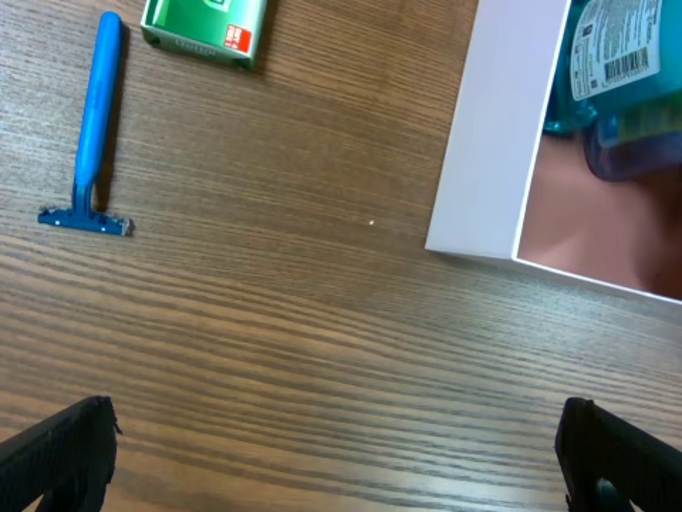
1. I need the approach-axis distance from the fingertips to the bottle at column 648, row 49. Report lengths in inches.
about 6.7 inches
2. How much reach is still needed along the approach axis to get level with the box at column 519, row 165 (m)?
about 0.143 meters
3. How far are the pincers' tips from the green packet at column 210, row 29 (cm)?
about 21.2 centimeters
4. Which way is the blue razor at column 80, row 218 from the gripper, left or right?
left
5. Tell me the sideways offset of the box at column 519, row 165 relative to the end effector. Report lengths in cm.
right 8.6 centimeters
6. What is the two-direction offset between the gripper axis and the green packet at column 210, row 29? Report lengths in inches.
left 2.5 inches / up 2.9 inches
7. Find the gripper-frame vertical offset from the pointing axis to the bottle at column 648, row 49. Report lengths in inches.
up 2.6 inches
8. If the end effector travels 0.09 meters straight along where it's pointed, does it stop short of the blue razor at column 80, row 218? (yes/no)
yes
